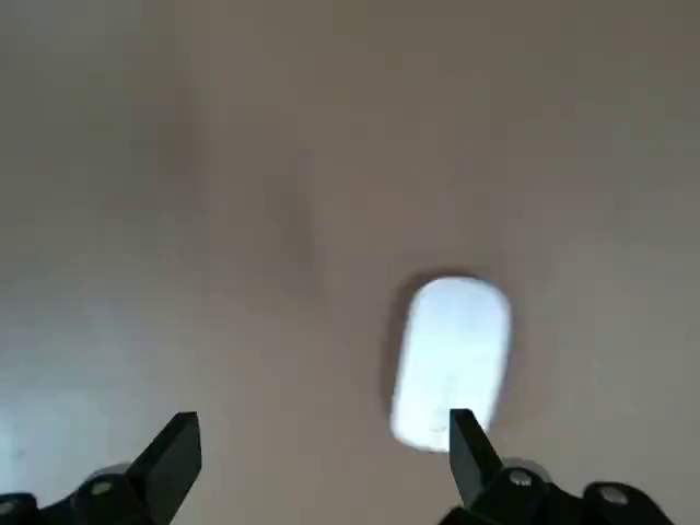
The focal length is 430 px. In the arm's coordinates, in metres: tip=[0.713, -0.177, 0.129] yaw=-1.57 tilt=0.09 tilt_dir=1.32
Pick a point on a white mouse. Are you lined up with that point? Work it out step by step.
White mouse: pixel (453, 360)
Going straight down, the gripper lands at: (354, 330)
Gap right in the image: about 0.062 m
Gap up in the image: about -0.014 m
Image right, in the arm's axes = (cos(yaw), sin(yaw)) = (cos(-1.57), sin(-1.57)) = (0.001, -1.000)
Image up, in the arm's axes = (-sin(yaw), cos(yaw)) = (1.000, 0.001)
Move = gap right * image right + gap up * image up = 0.062 * (0.001, -1.000) + (-0.014) * (1.000, 0.001) = (-0.014, -0.062) m
Goal = tip + move = (0.713, -0.177) + (-0.014, -0.062) = (0.699, -0.239) m
Length of the move = sqrt((-0.014)^2 + (-0.062)^2) = 0.064 m
Lined up (within 0.02 m)? 0.064 >= 0.02, so no
